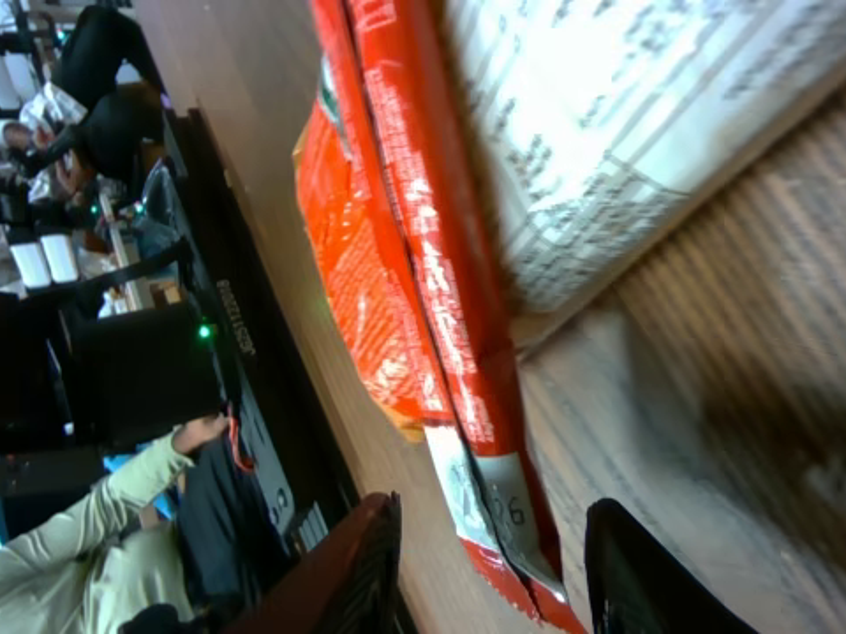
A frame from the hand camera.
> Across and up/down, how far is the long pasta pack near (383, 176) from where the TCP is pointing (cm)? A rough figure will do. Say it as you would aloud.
Two centimetres to the left, then five centimetres up.
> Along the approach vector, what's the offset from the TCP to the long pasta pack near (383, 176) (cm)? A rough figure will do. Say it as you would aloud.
Two centimetres.
